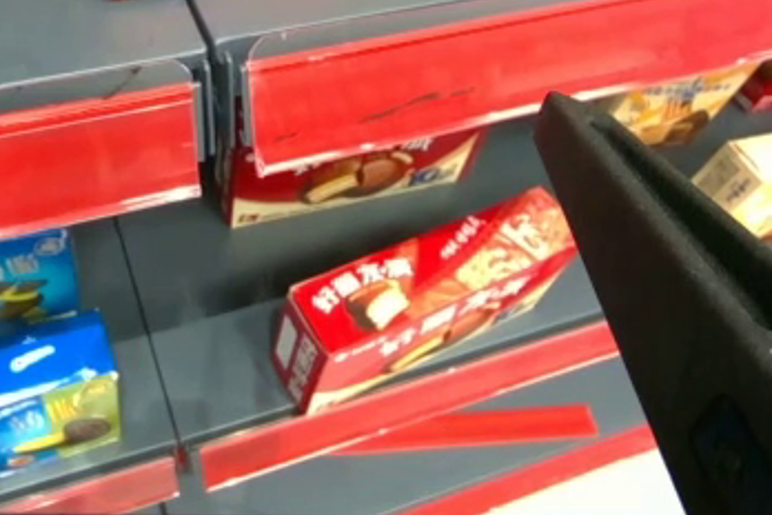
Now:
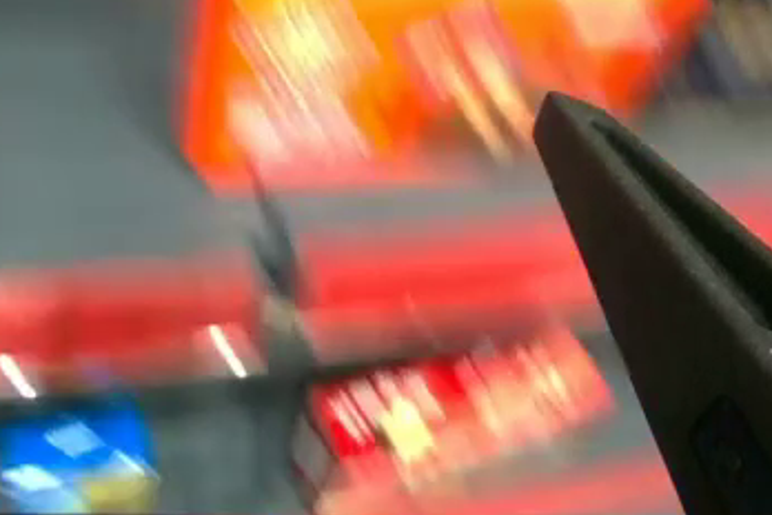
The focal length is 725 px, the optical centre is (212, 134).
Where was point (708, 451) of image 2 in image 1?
on the gripper
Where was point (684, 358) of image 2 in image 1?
on the gripper
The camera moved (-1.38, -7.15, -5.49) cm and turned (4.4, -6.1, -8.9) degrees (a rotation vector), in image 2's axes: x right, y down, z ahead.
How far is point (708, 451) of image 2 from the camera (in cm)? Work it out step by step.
Same point in image 1: it moves with the camera, so can't triangulate
Depth by eye ≈ 8.1 cm
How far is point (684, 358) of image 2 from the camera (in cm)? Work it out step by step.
Same point in image 1: it moves with the camera, so can't triangulate
Depth by eye ≈ 8.5 cm
